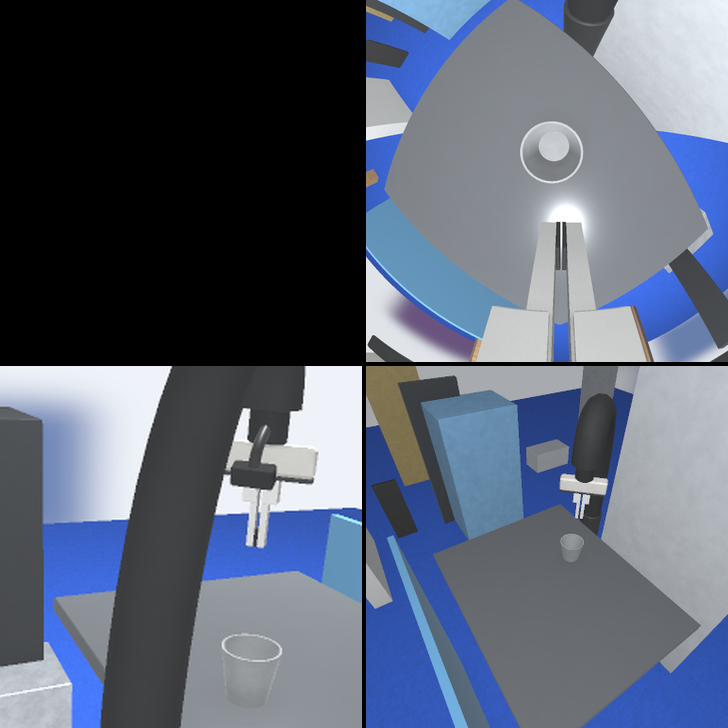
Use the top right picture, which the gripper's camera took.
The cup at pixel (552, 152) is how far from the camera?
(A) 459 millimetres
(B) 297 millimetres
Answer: B
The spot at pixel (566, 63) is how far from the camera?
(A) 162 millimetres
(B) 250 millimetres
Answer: B
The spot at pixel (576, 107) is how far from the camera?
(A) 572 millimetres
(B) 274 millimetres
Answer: B
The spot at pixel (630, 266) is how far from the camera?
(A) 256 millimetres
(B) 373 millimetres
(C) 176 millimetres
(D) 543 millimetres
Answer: B
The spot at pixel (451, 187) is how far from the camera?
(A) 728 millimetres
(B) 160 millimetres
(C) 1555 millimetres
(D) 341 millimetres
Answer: D
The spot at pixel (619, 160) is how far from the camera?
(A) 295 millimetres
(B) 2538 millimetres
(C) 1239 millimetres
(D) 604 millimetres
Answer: A
